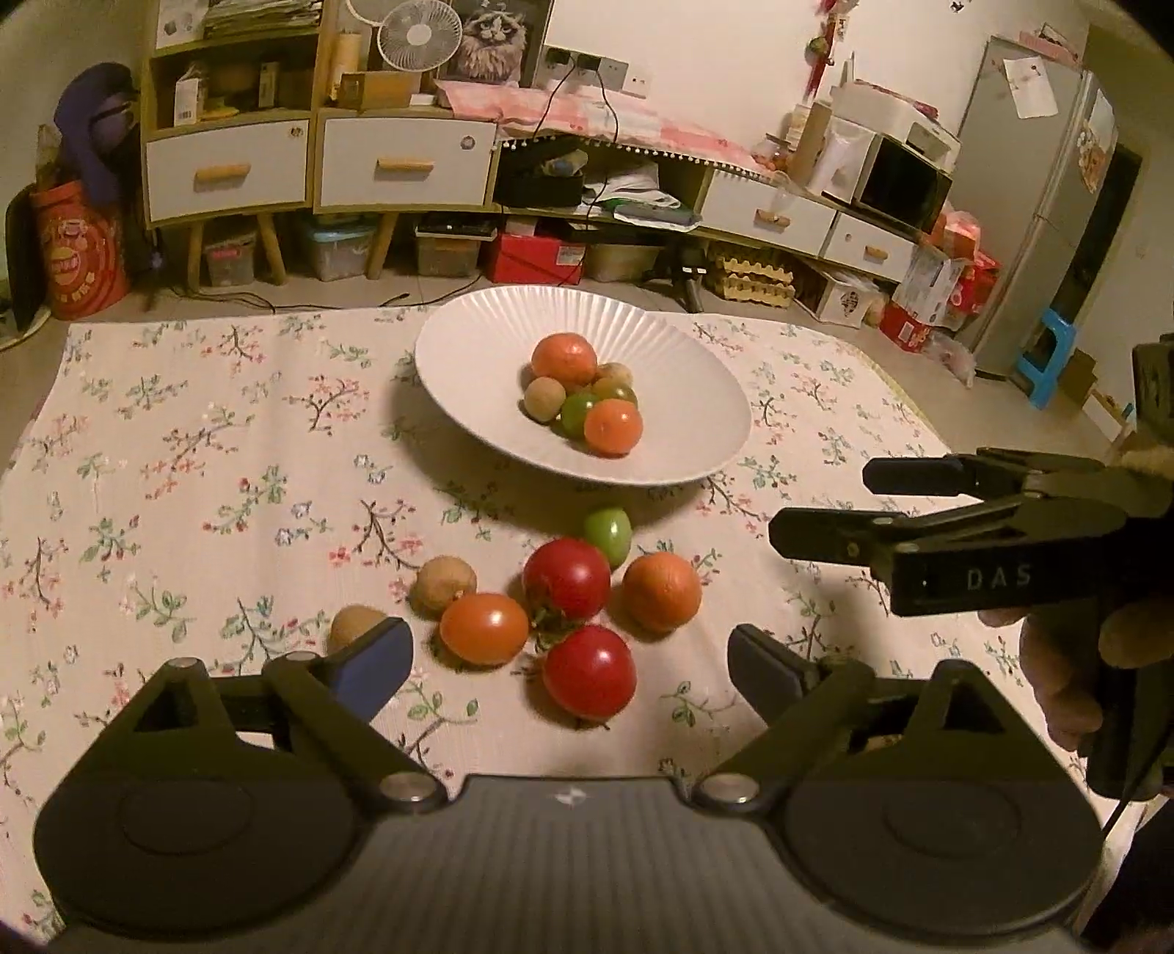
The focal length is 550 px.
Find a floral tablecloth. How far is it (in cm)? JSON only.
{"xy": [184, 478], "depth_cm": 24.3}
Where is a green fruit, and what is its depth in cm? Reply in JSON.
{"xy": [607, 534], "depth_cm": 25.9}
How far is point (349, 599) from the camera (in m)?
0.226
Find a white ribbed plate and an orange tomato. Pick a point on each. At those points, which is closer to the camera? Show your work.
White ribbed plate: at (478, 353), depth ≈ 33.6 cm
Orange tomato: at (483, 628), depth ≈ 20.9 cm
Depths: 20.9 < 33.6
Closer to the camera: orange tomato
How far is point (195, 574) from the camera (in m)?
0.210
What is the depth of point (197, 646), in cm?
18.7
